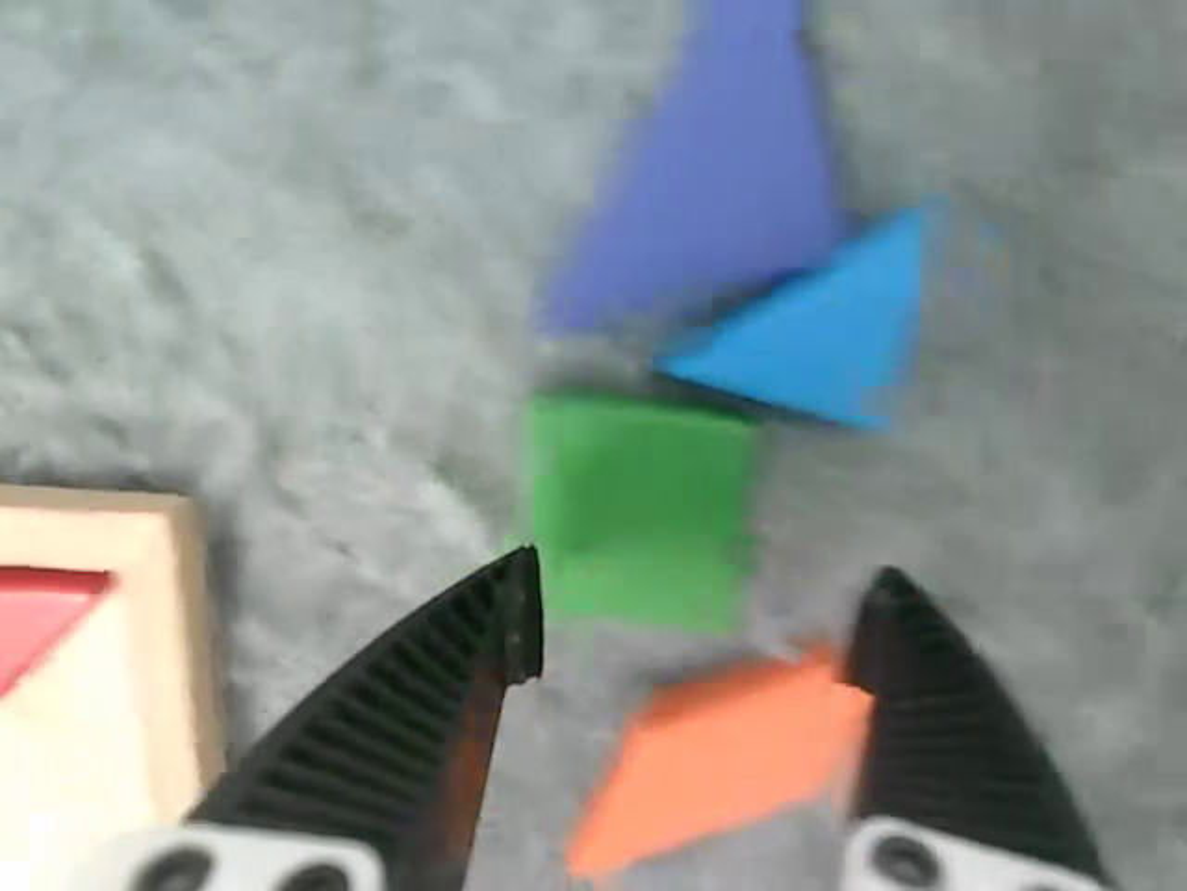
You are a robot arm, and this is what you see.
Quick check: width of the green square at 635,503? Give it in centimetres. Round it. Roughly 3 centimetres.
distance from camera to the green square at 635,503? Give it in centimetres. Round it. Close to 13 centimetres.
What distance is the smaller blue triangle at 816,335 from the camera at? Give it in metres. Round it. Its depth is about 0.13 metres.
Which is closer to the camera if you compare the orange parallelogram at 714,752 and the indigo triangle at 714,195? The indigo triangle, it seems.
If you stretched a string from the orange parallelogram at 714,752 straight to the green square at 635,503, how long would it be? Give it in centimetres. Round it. Looks like 5 centimetres.
